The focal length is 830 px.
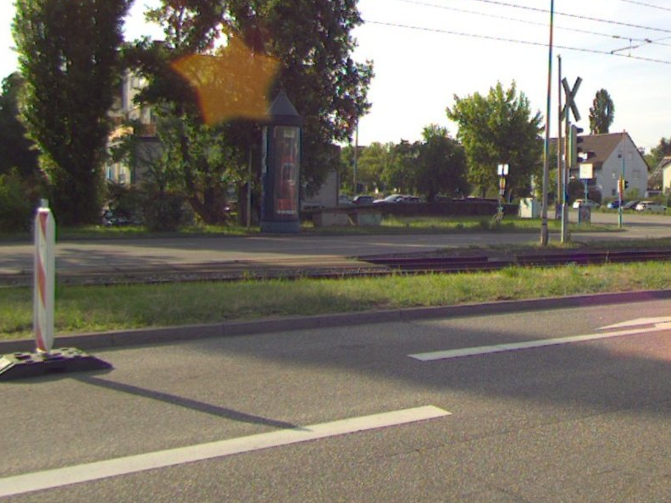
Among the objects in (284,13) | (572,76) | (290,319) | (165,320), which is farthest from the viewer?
(284,13)

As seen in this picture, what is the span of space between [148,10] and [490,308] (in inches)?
1463

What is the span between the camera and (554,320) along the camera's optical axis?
865cm

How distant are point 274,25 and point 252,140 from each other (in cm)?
557

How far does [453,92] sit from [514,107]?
6462 mm

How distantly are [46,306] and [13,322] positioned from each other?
46 cm

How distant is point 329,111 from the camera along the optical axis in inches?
1709

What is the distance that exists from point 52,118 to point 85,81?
230 centimetres

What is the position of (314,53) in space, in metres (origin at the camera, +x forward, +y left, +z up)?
(38.07, 0.92, 8.70)

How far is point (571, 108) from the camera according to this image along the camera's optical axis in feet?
75.5

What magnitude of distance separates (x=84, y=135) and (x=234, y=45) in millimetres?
7887

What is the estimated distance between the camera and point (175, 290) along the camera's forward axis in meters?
9.78

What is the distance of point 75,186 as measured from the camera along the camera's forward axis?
40968 mm

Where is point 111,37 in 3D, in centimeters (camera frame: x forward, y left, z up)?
(4035, 1034, 966)

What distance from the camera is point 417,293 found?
383 inches

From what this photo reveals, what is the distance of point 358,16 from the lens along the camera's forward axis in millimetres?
42190

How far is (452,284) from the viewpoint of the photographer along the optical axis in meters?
10.2

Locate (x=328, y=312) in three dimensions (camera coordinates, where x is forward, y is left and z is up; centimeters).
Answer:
(868, 5, -59)

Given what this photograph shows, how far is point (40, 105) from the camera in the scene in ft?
132

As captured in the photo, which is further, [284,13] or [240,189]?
[240,189]

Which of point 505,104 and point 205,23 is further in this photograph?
point 505,104

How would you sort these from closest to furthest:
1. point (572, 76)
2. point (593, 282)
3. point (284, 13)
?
point (593, 282) → point (572, 76) → point (284, 13)
